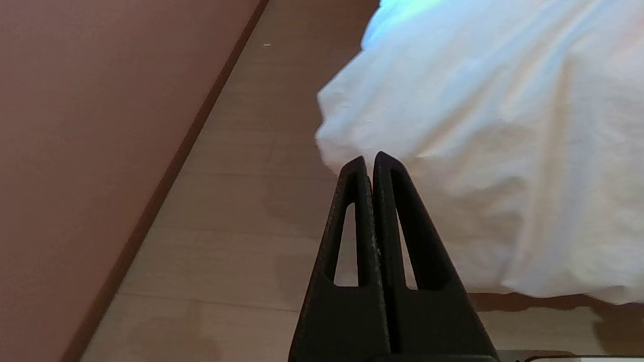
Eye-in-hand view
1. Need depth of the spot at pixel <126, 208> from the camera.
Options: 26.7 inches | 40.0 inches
40.0 inches
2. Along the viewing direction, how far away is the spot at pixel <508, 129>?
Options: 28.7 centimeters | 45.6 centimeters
45.6 centimeters
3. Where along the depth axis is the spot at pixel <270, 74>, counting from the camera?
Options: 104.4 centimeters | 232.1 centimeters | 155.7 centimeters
155.7 centimeters
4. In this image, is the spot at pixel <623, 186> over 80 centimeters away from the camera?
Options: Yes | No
No
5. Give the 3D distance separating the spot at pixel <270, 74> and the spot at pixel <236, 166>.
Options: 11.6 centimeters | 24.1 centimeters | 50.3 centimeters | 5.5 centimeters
50.3 centimeters
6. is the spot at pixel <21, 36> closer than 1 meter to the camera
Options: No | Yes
Yes
